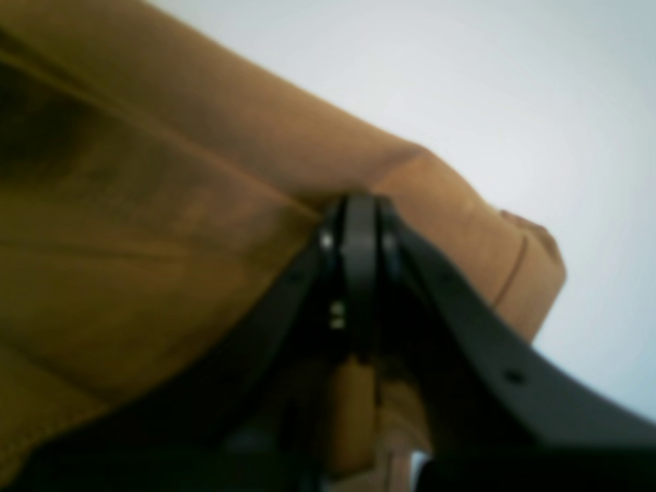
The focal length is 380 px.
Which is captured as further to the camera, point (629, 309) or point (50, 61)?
point (629, 309)

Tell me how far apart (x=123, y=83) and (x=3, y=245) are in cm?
5.3

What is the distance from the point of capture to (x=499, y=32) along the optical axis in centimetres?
14.1

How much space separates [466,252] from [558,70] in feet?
0.311

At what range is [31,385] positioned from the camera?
10.6 cm

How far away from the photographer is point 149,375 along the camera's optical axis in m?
0.109

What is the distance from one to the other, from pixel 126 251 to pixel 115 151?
1.09 inches

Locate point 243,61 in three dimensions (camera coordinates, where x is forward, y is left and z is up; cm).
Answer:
(11.4, 2.4, 5.4)

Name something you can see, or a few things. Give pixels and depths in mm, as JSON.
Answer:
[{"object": "T-shirt", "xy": [134, 226], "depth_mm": 112}]

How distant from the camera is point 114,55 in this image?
105 mm

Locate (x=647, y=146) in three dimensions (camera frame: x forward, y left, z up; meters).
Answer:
(0.165, -0.155, 0.048)

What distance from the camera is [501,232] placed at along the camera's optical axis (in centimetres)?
12.8

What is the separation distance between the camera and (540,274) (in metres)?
0.131

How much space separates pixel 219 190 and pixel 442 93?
0.088 metres

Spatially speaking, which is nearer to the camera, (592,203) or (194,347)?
(194,347)

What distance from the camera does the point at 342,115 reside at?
4.68 inches

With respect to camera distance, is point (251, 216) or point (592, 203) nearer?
point (251, 216)

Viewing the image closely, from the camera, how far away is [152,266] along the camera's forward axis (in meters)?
0.113
